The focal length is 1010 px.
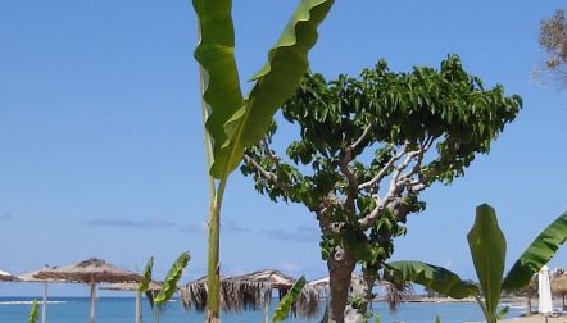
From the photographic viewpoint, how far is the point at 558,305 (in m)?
78.2

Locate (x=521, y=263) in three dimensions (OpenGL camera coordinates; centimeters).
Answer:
(210, -90, -891)

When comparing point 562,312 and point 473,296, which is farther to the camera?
point 562,312

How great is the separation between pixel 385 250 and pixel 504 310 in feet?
5.35

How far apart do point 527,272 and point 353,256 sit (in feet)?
5.20

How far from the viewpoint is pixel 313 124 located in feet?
28.3

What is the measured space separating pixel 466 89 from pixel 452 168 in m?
0.80

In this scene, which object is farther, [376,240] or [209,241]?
[376,240]

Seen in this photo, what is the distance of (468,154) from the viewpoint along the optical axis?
8920mm

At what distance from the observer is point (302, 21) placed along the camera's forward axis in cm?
460

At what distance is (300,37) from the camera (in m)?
4.69

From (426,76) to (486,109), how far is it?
572 mm

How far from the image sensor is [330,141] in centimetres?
873

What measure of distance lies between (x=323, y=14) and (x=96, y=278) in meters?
17.8

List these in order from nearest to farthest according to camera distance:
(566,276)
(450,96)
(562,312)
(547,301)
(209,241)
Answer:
(209,241) → (450,96) → (547,301) → (566,276) → (562,312)

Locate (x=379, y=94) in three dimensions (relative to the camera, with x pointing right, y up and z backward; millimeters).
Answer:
(798, 561, -8496)

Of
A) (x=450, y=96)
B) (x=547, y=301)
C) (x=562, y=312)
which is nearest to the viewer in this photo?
(x=450, y=96)

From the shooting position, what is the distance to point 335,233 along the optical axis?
28.6ft

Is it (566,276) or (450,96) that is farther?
(566,276)

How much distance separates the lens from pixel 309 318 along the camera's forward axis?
2420 cm

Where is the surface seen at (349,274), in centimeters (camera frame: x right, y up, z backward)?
(57, -97, -863)

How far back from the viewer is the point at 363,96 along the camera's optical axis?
858 cm

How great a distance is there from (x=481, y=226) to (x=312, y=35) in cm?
419
